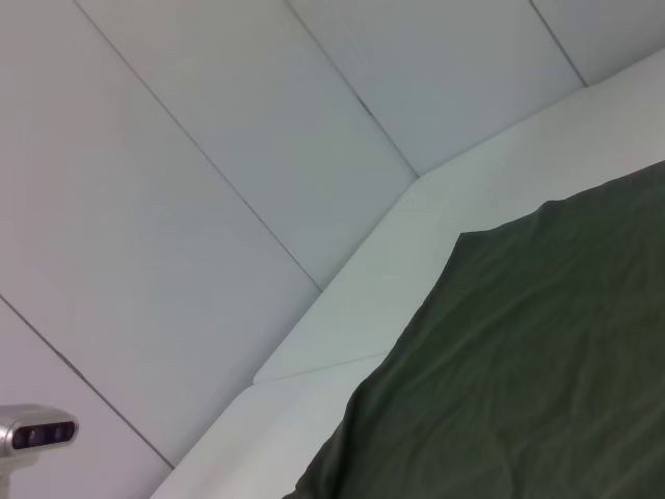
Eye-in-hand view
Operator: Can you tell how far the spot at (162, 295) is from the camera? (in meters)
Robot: approximately 0.931m
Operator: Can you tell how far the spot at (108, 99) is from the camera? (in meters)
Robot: approximately 0.931m
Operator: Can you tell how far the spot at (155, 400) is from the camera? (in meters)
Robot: approximately 0.902m
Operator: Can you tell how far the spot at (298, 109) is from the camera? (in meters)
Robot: approximately 1.128m
